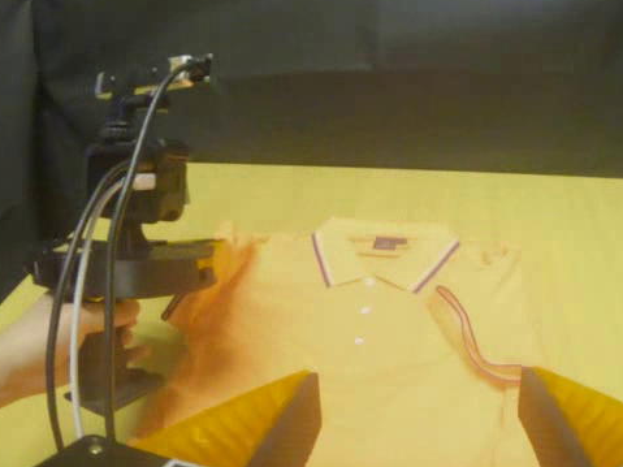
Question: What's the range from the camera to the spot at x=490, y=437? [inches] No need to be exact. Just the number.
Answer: 11

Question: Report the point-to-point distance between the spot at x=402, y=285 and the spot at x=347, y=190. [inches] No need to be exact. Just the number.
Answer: 10

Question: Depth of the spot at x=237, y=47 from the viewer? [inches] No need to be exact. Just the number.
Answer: 25

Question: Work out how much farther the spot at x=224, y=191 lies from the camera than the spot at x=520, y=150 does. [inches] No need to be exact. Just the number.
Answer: 4

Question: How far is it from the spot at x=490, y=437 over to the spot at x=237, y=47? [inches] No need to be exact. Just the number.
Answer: 28

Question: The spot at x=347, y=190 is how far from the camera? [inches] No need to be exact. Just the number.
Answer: 25

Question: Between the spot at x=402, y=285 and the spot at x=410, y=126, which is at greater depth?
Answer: spot at x=410, y=126

